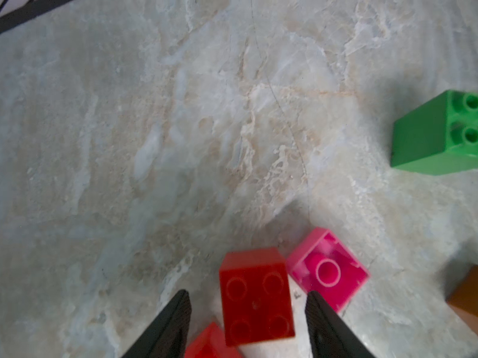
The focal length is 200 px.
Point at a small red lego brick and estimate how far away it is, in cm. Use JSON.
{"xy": [254, 284], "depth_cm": 9.6}
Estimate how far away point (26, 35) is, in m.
0.152
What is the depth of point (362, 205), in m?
0.137
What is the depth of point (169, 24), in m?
0.153
